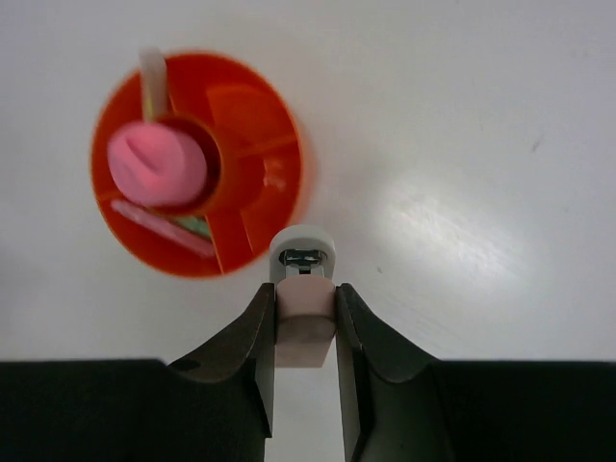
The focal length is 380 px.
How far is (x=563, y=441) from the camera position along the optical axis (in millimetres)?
30

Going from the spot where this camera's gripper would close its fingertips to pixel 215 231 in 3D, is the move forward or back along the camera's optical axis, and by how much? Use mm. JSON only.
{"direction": "forward", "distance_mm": 104}

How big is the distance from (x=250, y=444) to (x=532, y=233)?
0.31 meters

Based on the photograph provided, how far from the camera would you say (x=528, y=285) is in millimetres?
317

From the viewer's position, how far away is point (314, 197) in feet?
1.08

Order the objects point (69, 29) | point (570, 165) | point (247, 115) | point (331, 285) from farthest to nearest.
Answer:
point (69, 29), point (570, 165), point (247, 115), point (331, 285)

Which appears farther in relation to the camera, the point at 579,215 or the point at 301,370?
the point at 301,370

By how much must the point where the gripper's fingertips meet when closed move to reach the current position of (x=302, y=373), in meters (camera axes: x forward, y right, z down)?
(0.203, -0.009, 0.107)

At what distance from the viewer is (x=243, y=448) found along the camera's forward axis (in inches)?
2.71

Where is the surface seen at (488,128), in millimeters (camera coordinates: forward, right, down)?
(305, 141, -87)

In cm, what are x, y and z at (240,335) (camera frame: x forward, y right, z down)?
(9.2, -1.8, 2.4)

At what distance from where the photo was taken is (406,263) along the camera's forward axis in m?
0.33

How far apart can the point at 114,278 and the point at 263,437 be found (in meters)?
0.33

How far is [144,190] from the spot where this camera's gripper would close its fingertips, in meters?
0.10

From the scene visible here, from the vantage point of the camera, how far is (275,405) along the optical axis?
1.182ft

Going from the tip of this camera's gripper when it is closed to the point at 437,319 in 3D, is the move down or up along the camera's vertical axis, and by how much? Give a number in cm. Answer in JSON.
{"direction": "down", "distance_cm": 5.1}

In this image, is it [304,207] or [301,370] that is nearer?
[304,207]

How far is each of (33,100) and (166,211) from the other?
24.2 cm

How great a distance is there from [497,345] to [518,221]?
0.11 metres

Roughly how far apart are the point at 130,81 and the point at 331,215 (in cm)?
18.0

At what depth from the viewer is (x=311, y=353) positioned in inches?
5.93

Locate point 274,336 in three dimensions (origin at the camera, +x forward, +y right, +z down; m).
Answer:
(0.129, -0.014, 0.034)

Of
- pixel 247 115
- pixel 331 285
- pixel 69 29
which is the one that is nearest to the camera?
pixel 331 285

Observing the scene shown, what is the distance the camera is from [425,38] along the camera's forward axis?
30.2 cm

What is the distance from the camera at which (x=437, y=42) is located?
0.990 feet

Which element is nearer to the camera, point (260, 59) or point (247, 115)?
point (247, 115)

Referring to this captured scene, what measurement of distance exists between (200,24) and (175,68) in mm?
108
